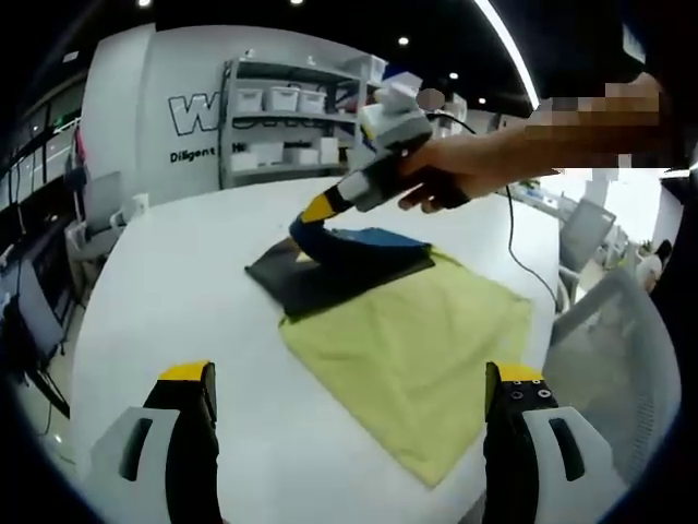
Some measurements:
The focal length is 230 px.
depth of the surface at (543, 340)
(Unit: centimetres) Round it.
25 centimeters.
How much distance separates the camera from the surface at (291, 115)? (Unit: centimetres) Round it.
Somewhere near 185 centimeters.
Is the surface at (428, 254) at a shallower depth than the surface at (345, 107)?
yes
What's the depth to the surface at (171, 227)? (Unit: centimetres) Round it.
Roughly 50 centimeters from the viewpoint.
How far into the scene is the surface at (471, 360), counting from the camera? (Unit: centimetres) Round it.
It's 23 centimeters away.
